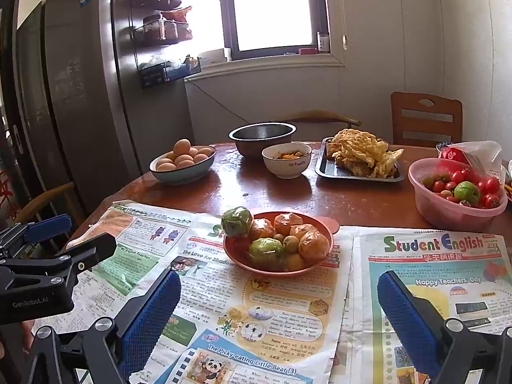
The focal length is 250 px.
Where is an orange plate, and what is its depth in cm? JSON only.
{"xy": [235, 247], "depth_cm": 34.5}
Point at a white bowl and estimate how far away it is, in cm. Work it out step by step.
Pixel: (286, 169)
Edge pixels: (264, 164), (310, 157)
Size in pixels = √((310 - 264)² + (164 - 157)²) = 47 px
Real size ≈ 10.3 cm
Depth = focal length × real size / size in pixels = 250 × 10.3 / 47 = 54.8 cm
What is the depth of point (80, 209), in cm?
101.2
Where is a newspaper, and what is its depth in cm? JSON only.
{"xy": [233, 381], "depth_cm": 19.6}
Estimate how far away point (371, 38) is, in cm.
104.1
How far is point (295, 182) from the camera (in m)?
0.550
